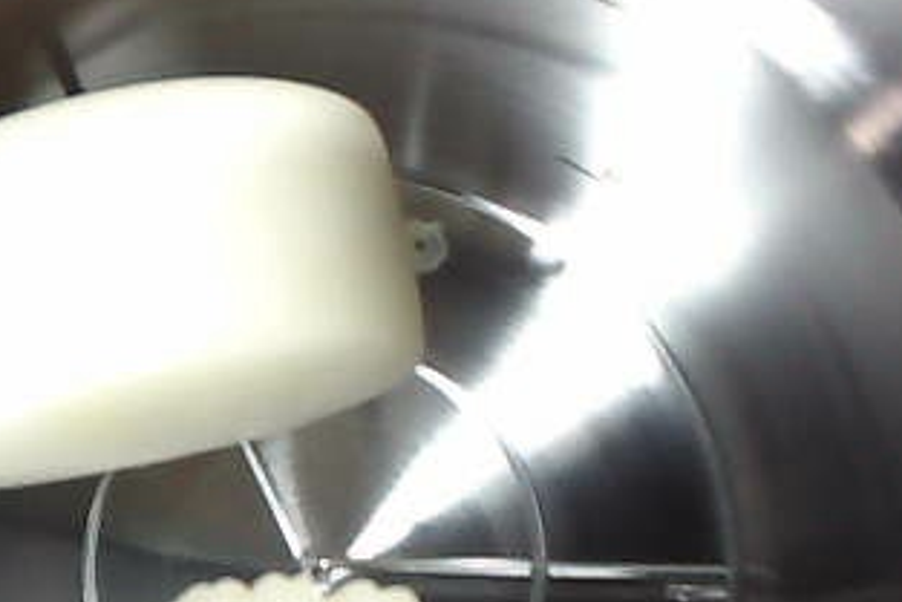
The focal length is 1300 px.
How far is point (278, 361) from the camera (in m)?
0.14
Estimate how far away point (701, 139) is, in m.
0.14
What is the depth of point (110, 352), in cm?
13.4
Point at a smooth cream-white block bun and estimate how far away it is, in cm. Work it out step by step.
Location: (142, 272)
Endpoints: (109, 89), (182, 454)
Span in pixels = sqrt((182 - 109)^2 + (454 - 89)^2) = 372 px
Physical span: about 4.1 cm
Depth = focal length * physical span / span in pixels = 1300 * 4.1 / 372 = 14.3 cm
